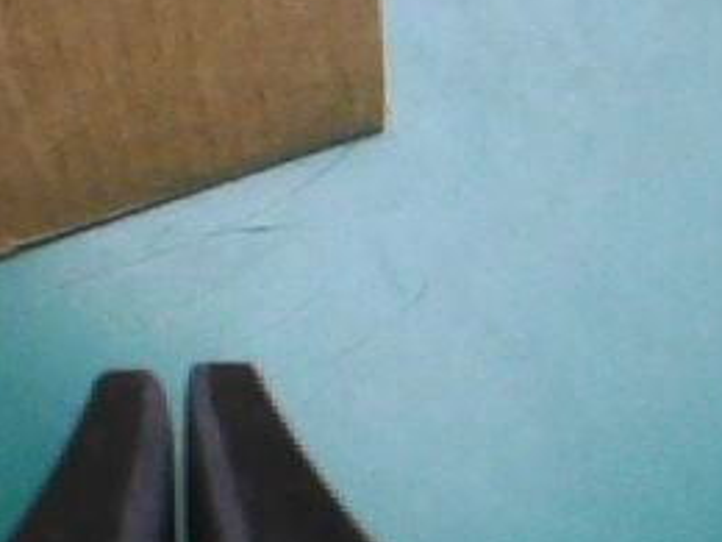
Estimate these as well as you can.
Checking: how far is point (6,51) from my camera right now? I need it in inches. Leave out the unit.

6.6

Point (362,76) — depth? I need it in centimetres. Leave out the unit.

20.3

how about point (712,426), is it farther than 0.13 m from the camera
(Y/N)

Y

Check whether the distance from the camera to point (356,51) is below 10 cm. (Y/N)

N

